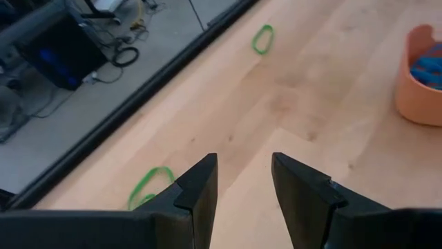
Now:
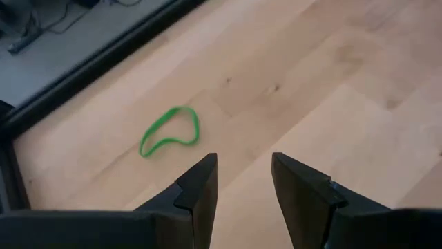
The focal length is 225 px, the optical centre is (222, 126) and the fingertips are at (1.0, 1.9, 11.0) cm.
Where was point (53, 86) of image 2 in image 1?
[49, 171]
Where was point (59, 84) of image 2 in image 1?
[54, 167]
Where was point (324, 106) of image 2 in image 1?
[266, 146]
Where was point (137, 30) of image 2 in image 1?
[120, 110]
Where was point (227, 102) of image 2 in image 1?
[194, 156]
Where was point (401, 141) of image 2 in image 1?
[323, 162]
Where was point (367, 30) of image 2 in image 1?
[289, 86]
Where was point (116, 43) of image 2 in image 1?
[101, 125]
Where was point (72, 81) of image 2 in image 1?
[67, 163]
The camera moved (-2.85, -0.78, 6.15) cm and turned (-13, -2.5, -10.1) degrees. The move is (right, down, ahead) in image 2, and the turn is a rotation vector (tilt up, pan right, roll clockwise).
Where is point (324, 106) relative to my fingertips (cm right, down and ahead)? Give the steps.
Same point in image 1: (266, 146)
Lens distortion: small
Without the rotation = (266, 146) rotated by (13, 2.5, 10.1) degrees = (277, 103)
Shift in x = 277 - 324 = -47 px
Pixels from centre = 277 - 222 = 55 px
Depth = (focal length × move right - pixels from centre × move ahead) / shift = (225 × (-2.85) - 55 × 6.15) / (-47) = (-641.25 - 338.25) / (-47) = -979.5 / (-47) = 20.8 cm
Right of the camera = (x - centre x) × depth / focal length = (324 - 222) × 20.8 / 225 = 9.4 cm
Down from the camera = (y - centre y) × depth / focal length = (106 - 126) × 20.8 / 225 = -1.8 cm
From the fingertips = (right, down, depth) - fingertips = (9.4, -1.8, 20.8) - (1.0, 1.9, 11.0) = (8.4, -3.7, 9.8) cm
Between the fingers? no
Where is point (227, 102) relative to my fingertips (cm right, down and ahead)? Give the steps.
Same point in image 1: (194, 156)
Lens distortion: small
Without the rotation = (194, 156) rotated by (13, 2.5, 10.1) degrees = (204, 100)
Shift in x = 204 - 227 = -23 px
Pixels from centre = 204 - 222 = -18 px
Depth = (focal length × move right - pixels from centre × move ahead) / shift = (225 × (-2.85) - (-18) × 6.15) / (-23) = (-641.25 - (-110.7)) / (-23) = -530.55 / (-23) = 23.1 cm
Right of the camera = (x - centre x) × depth / focal length = (227 - 222) × 23.1 / 225 = 0.5 cm
Down from the camera = (y - centre y) × depth / focal length = (102 - 126) × 23.1 / 225 = -2.5 cm
From the fingertips = (right, down, depth) - fingertips = (0.5, -2.5, 23.1) - (1.0, 1.9, 11.0) = (-0.5, -4.4, 12.1) cm
Between the fingers? no
